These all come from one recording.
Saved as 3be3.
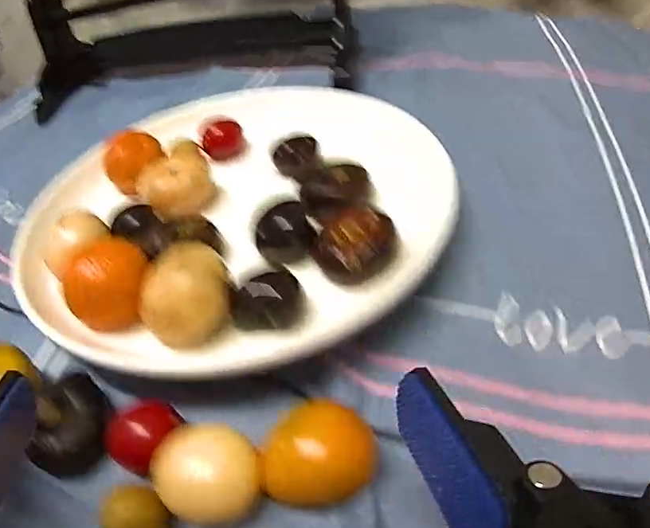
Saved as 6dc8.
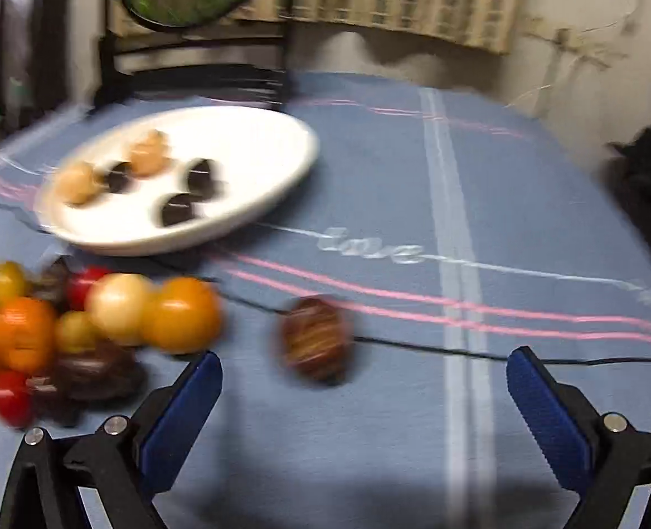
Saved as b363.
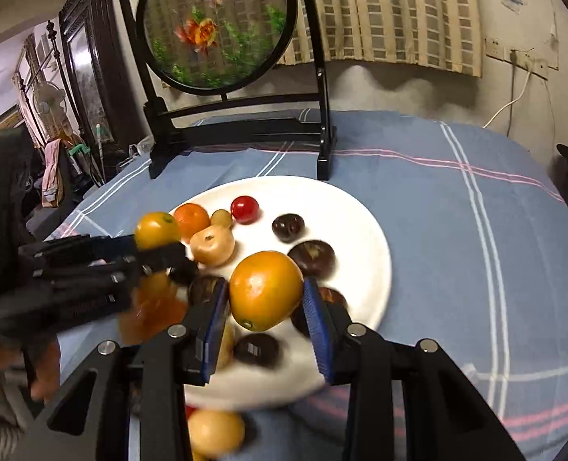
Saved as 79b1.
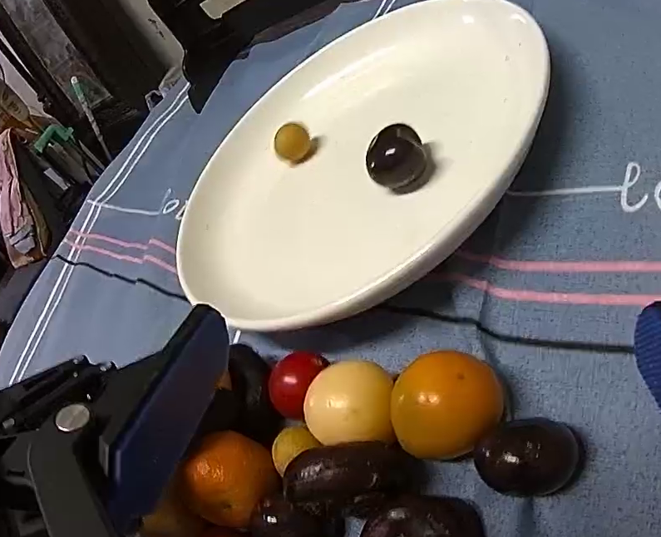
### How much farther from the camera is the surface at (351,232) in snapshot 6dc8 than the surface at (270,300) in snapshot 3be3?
1.4 in

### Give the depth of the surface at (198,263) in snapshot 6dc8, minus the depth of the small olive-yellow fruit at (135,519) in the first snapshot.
2.9 in

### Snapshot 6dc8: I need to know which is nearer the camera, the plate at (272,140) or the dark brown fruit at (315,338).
the dark brown fruit

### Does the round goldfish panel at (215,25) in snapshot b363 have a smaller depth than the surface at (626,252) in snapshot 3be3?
no

